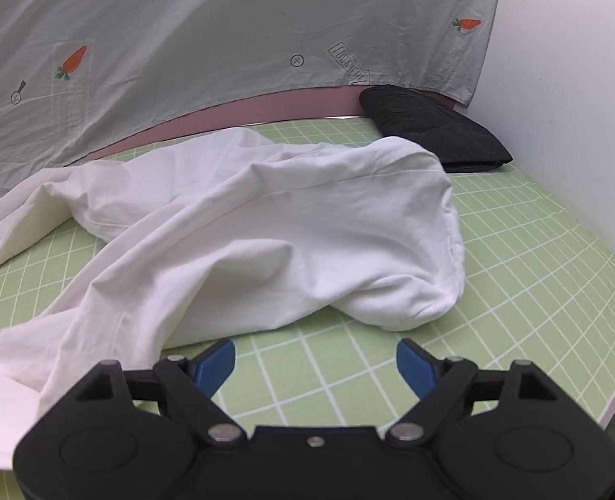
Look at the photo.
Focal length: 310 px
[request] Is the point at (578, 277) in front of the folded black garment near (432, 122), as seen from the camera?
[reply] yes
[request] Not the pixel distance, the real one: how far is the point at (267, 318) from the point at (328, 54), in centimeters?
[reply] about 55.4 cm
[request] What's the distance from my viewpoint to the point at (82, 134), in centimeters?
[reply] about 42.6 cm
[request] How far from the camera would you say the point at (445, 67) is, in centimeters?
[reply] about 61.0 cm
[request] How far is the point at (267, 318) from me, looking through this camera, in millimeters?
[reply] about 242 mm
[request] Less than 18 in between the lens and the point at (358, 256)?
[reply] yes
